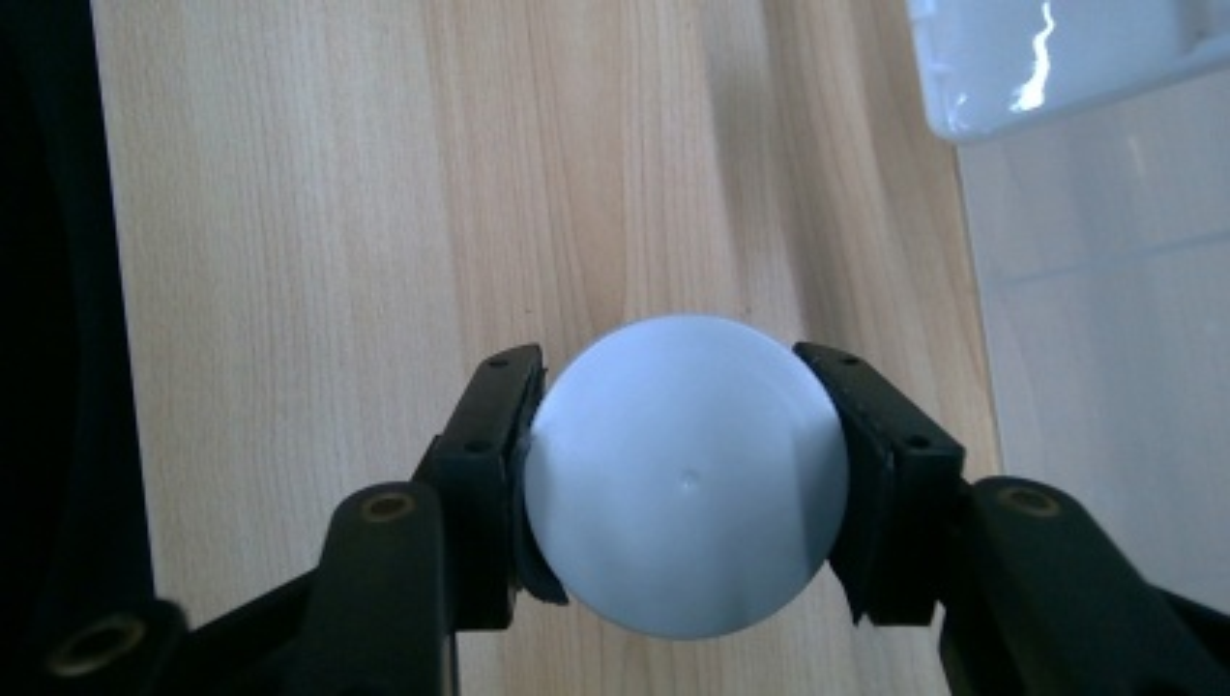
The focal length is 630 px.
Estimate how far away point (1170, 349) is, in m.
0.182
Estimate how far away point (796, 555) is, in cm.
7.8
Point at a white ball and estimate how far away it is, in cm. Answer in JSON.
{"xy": [688, 471], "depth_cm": 7.8}
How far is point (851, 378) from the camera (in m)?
0.088
